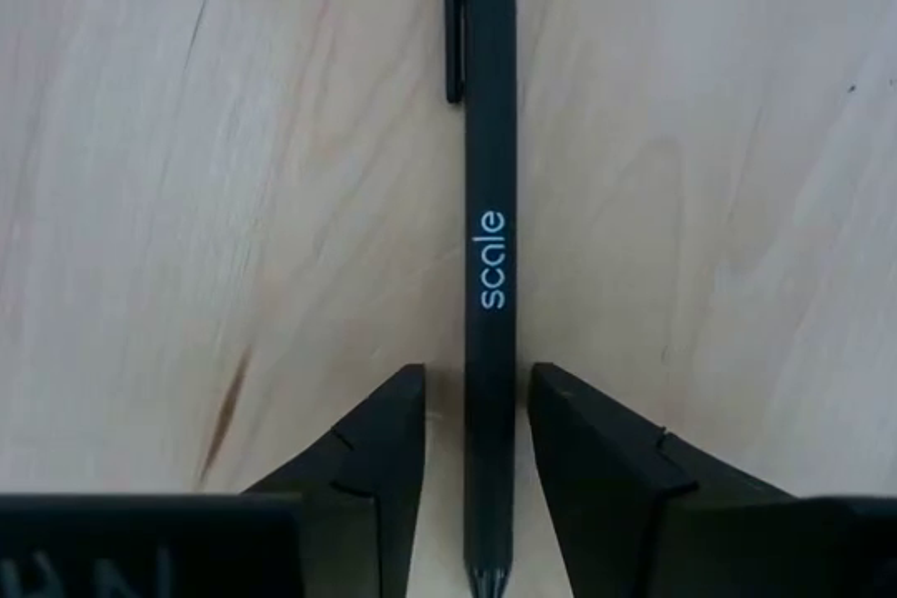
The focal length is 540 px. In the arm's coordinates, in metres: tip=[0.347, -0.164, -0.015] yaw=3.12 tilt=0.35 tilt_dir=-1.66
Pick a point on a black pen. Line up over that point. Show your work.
Black pen: at (490, 249)
Where the gripper would land: (476, 399)
Offset right in the picture ≈ 0.001 m
Offset up in the picture ≈ 0.029 m
Picture right, in the arm's axes = (cos(yaw), sin(yaw)) = (cos(3.12), sin(3.12)) = (-1.000, 0.022)
Picture up, in the arm's axes = (-sin(yaw), cos(yaw)) = (-0.022, -1.000)
Move = offset right · picture right + offset up · picture up = 0.001 · (-1.000, 0.022) + 0.029 · (-0.022, -1.000) = (-0.002, -0.029) m
New position = tip + move = (0.347, -0.164) + (-0.002, -0.029) = (0.345, -0.193) m
Distance to move = √((-0.002)² + (-0.029)²) = 0.029 m
Lined up before the move (within 0.02 m)? 0.029 ≥ 0.02, so no
